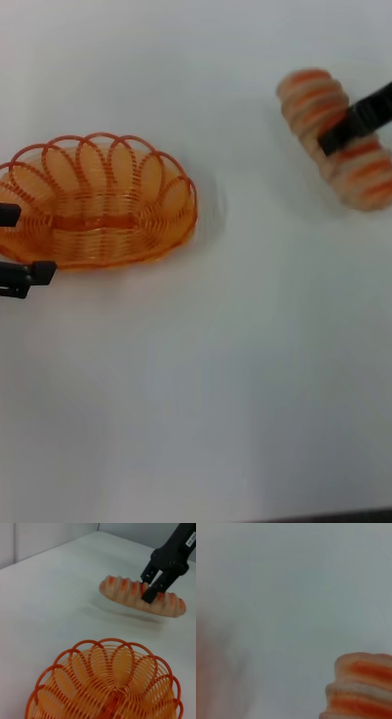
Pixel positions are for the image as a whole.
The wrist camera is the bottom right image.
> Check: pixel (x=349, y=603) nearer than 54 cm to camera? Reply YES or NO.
YES
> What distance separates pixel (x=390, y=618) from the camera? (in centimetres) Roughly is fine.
approx. 27 cm
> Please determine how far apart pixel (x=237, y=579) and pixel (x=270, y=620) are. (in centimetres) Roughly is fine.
approx. 6 cm
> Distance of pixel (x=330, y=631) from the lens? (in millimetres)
approx. 274 mm
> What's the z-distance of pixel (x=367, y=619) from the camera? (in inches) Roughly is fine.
approx. 11 in
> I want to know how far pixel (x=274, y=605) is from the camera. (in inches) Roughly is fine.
approx. 12 in
